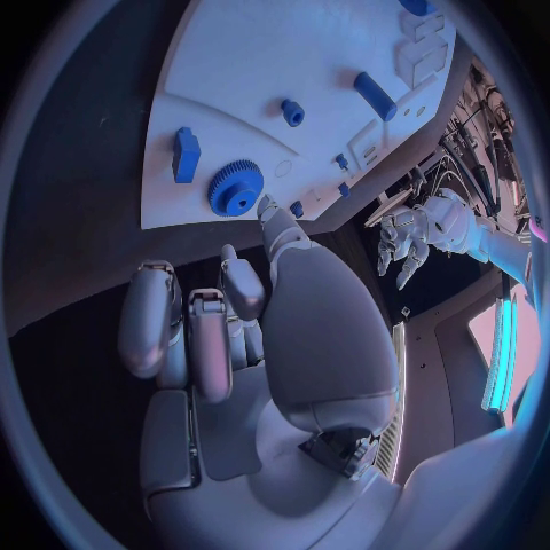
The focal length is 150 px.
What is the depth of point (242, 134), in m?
0.101
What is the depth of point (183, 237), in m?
0.185
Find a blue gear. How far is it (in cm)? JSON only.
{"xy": [236, 189], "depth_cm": 13.1}
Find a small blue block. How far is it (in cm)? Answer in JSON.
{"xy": [187, 155], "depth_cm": 6.9}
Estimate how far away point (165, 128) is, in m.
0.066
